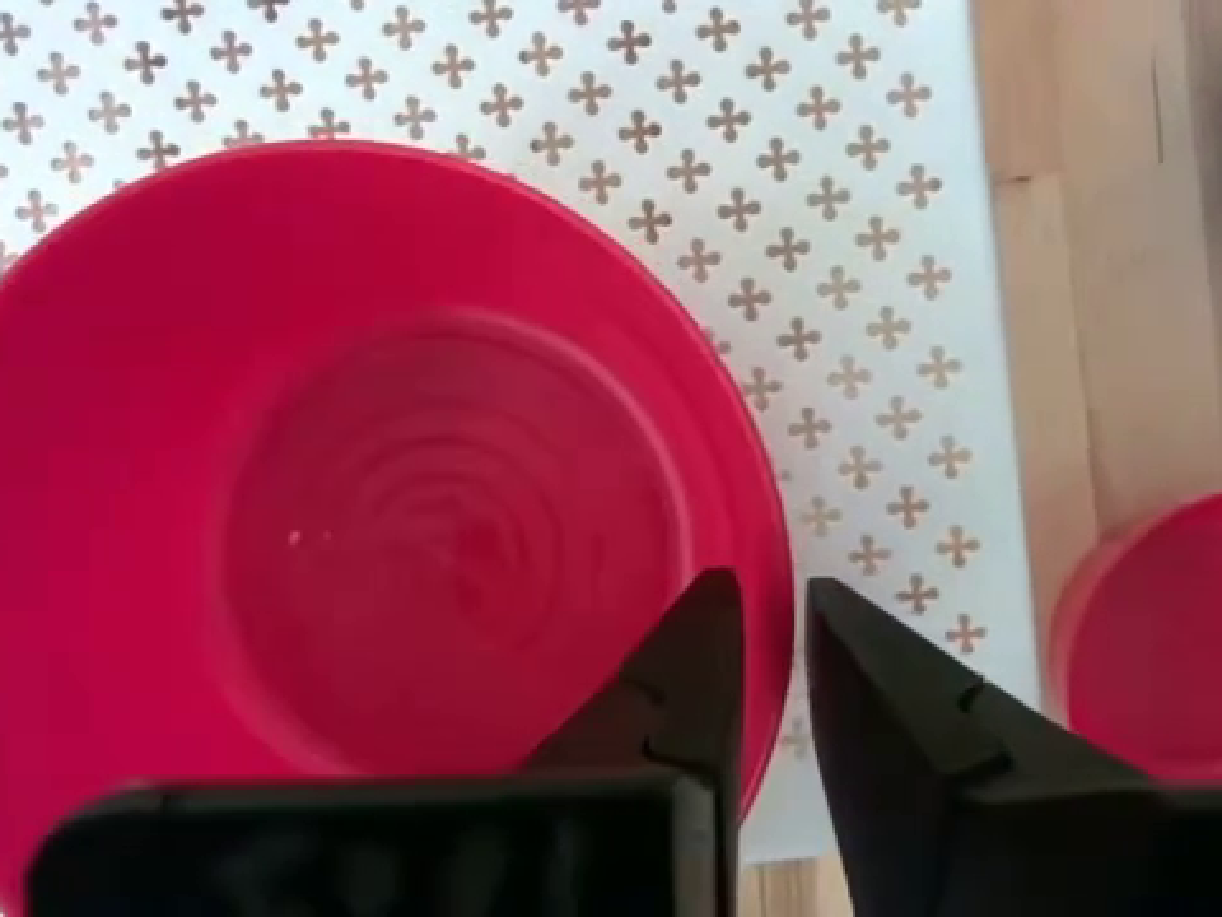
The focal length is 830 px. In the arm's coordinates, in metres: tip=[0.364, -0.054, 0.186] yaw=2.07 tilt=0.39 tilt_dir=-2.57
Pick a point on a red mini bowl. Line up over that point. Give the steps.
Red mini bowl: pixel (334, 510)
Going straight down, the gripper lands at: (770, 581)
Gap right in the picture ~ -0.077 m
Gap up in the picture ~ 0.013 m
Picture right, in the arm's axes = (cos(yaw), sin(yaw)) = (cos(2.07), sin(2.07)) = (-0.479, 0.878)
Picture up, in the arm's axes = (-sin(yaw), cos(yaw)) = (-0.878, -0.479)
Move = gap right * picture right + gap up * picture up = -0.077 * (-0.479, 0.878) + 0.013 * (-0.878, -0.479) = (0.025, -0.074) m
Goal = tip + move = (0.364, -0.054) + (0.025, -0.074) = (0.389, -0.128) m
Distance to move = sqrt(0.025**2 + (-0.074)**2) = 0.078 m
Lined up before moving (within 0.02 m)? 0.078 >= 0.02, so no
